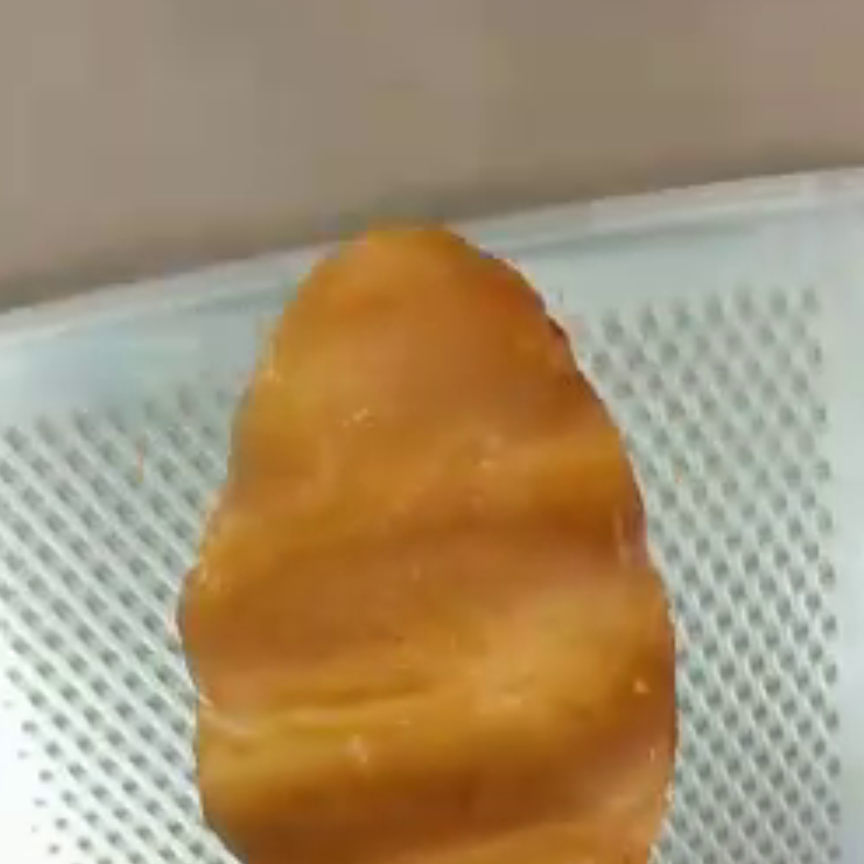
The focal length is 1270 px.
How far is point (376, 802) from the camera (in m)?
0.105
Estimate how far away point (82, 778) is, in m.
0.309
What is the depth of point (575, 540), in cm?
10.8
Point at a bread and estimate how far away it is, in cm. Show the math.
Position in the image: (428, 624)
Edge pixels: (204, 797), (673, 743)
Apparent size = √((673 - 204)² + (797 - 743)²) = 472 px
Actual size ≈ 4.2 cm
Depth = focal length · actual size / apparent size = 1270 · 4.2 / 472 = 11.3 cm
